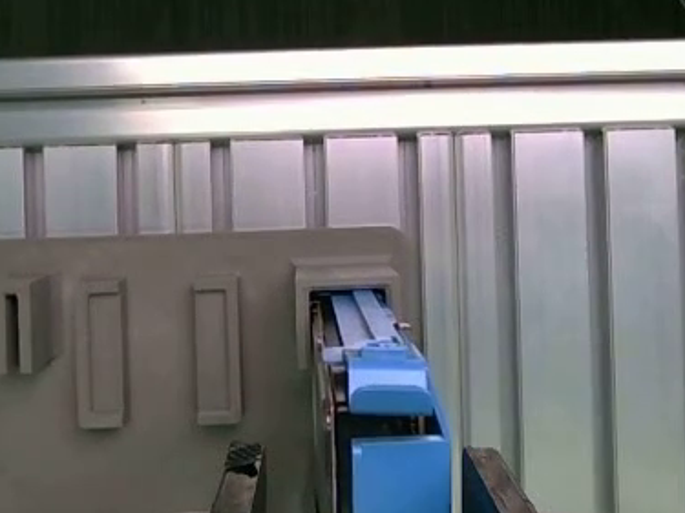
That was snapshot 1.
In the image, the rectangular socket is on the left.
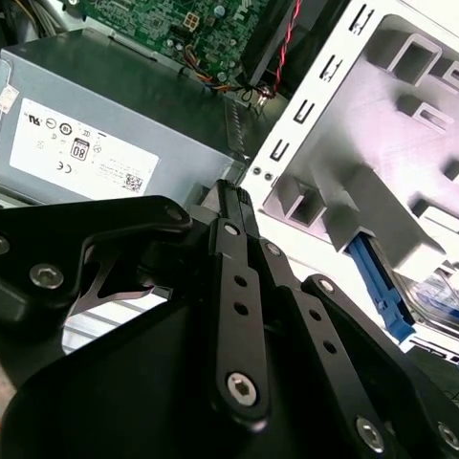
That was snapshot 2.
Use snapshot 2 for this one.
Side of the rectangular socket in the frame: right.
